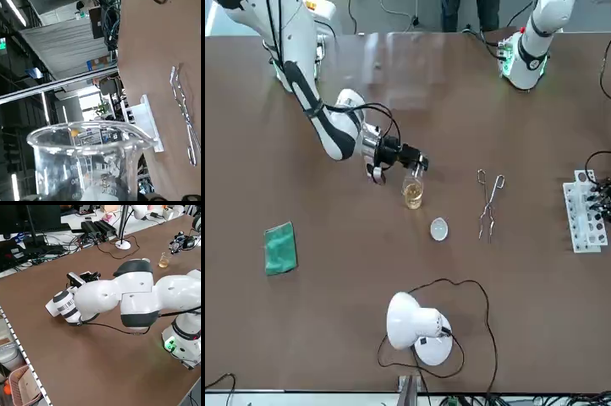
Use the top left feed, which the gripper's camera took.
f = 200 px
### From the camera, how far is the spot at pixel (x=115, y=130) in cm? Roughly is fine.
roughly 13 centimetres

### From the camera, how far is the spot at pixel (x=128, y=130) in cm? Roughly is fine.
roughly 12 centimetres

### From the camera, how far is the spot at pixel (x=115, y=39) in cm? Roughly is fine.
roughly 105 centimetres

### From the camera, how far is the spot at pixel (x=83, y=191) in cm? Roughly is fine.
roughly 10 centimetres

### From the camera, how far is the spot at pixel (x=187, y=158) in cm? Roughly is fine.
roughly 48 centimetres

